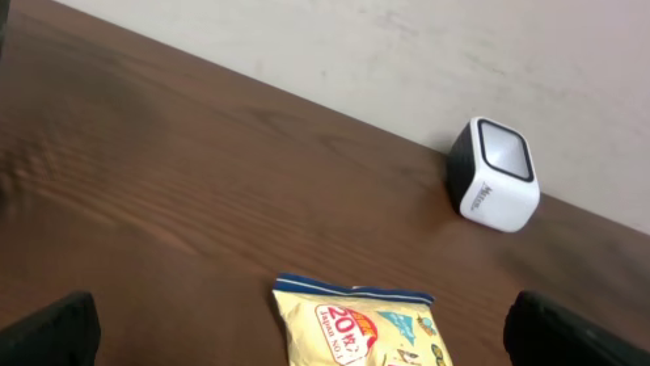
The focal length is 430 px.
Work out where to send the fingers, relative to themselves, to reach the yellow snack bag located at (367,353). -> 4.3 cm to the right, 13.9 cm down, 10.7 cm forward.
